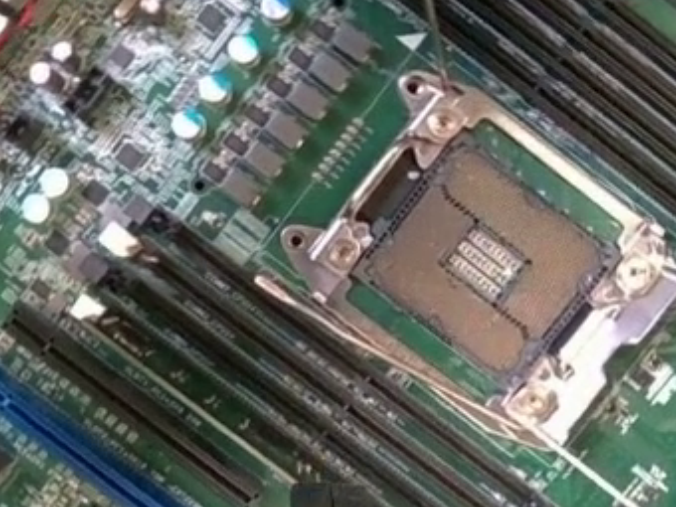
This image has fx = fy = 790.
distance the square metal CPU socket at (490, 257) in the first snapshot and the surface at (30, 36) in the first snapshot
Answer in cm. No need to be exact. About 15 cm, straight-line.
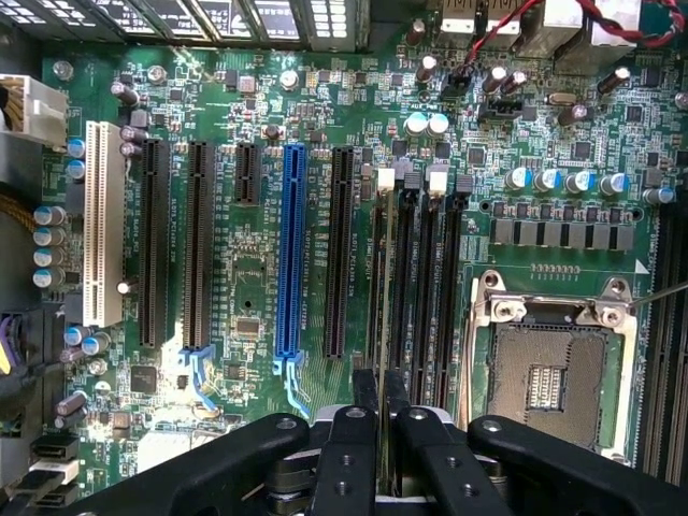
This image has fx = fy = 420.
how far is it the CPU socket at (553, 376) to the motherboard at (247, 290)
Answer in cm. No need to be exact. It's about 14 cm.
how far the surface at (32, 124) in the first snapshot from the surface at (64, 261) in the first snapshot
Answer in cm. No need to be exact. About 4 cm.
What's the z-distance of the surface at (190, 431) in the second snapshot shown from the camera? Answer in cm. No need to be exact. It's about 19 cm away.
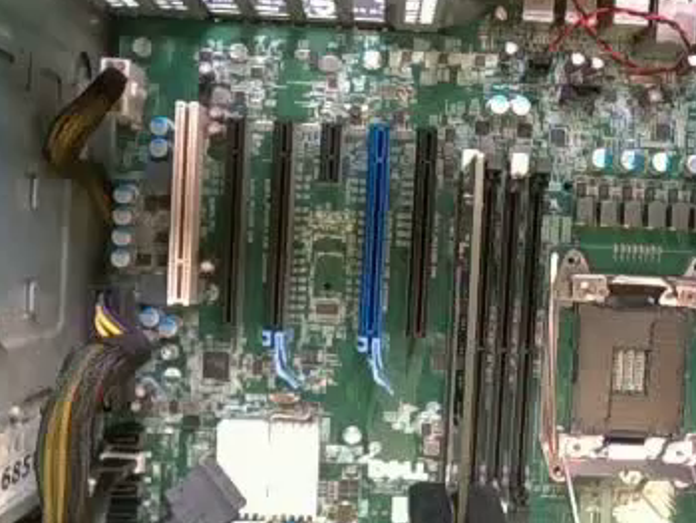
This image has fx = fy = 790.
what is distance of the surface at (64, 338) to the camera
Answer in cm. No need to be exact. Approximately 32 cm.
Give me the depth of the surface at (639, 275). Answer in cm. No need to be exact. It's roughly 34 cm from the lens.
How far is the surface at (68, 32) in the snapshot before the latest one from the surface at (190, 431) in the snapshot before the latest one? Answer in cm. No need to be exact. About 18 cm, straight-line.
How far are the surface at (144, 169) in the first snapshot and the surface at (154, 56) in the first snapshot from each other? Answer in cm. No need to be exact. Straight line: 3 cm.
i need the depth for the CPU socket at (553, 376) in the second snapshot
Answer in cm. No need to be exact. It's 19 cm away.
